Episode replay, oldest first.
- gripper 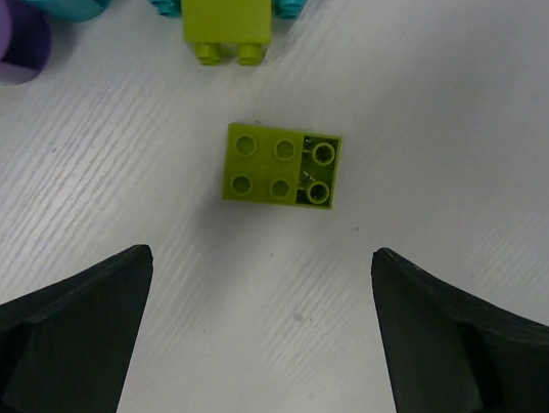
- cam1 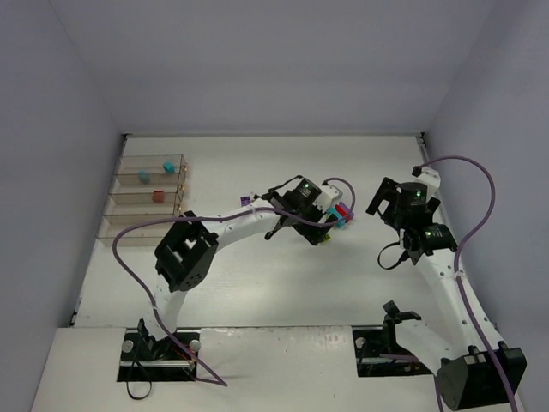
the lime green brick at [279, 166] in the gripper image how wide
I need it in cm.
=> roughly 3 cm
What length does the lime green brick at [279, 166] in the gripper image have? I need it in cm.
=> roughly 5 cm
